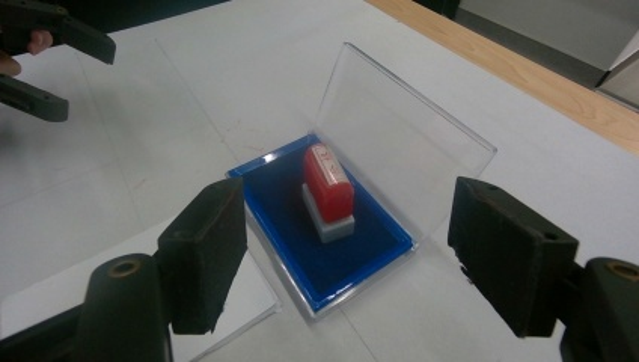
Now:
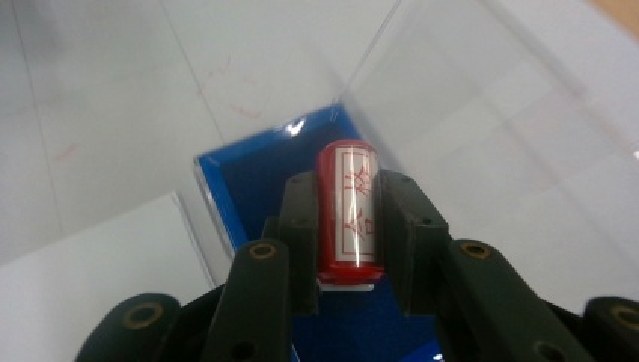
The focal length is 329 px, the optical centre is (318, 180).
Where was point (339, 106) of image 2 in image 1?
[312, 135]
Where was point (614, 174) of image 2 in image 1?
[495, 156]
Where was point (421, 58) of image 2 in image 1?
[364, 105]
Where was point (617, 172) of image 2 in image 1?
[497, 155]
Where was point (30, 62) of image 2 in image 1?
[111, 135]
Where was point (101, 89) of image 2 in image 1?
[158, 145]
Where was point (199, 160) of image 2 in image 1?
[228, 173]
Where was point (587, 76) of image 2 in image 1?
[473, 103]
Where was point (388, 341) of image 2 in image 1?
[356, 255]
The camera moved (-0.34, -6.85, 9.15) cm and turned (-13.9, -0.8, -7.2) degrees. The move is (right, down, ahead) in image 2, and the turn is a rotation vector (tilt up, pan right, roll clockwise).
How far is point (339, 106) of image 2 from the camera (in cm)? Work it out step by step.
Match in image 1: (312, 135)
Lens distortion: small
With the camera's turn undone = (312, 135) rotated by (13.9, 0.8, 7.2) degrees = (328, 49)
Parallax in y = 49 − 106 = -57 px
Pixels from centre = 49 − 180 = -131 px
Depth = (focal length × move down − pixels from centre × move ahead) ÷ parallax = (329 × (-6.85) − (-131) × 9.15) ÷ (-57) = (-2253.65 − (-1198.65)) ÷ (-57) = -1055 ÷ (-57) = 18.5 cm
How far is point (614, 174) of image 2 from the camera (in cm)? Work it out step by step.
Match in image 1: (495, 156)
Lens distortion: small
With the camera's turn undone = (495, 156) rotated by (13.9, 0.8, 7.2) degrees = (515, 97)
Parallax in x = 515 − 614 = -99 px
Pixels from centre = 515 − 318 = 197 px
Depth = (focal length × move right − pixels from centre × move ahead) ÷ parallax = (329 × (-0.34) − 197 × 9.15) ÷ (-99) = (-111.86 − 1802.55) ÷ (-99) = -1914.41 ÷ (-99) = 19.3 cm
